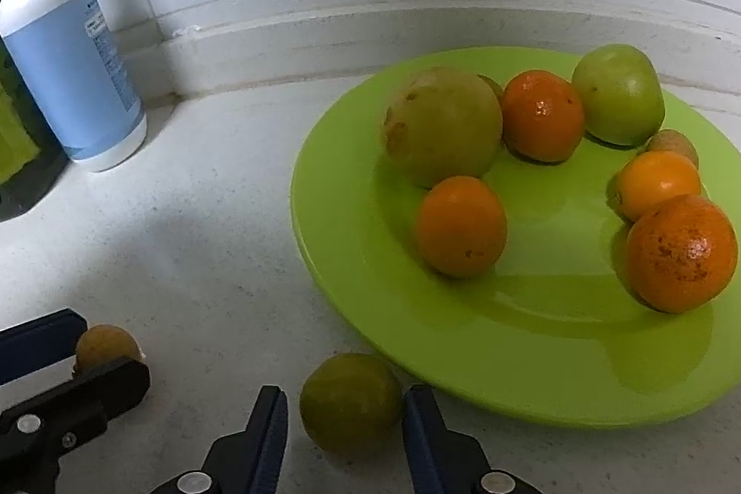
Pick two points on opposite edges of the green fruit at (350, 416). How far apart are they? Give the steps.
Real size: about 3.0 cm
Edges: (350, 352), (350, 460)
Size in pixels = 460 - 352 = 108 px
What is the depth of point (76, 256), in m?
0.209
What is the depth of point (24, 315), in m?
0.189
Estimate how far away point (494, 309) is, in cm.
14.4
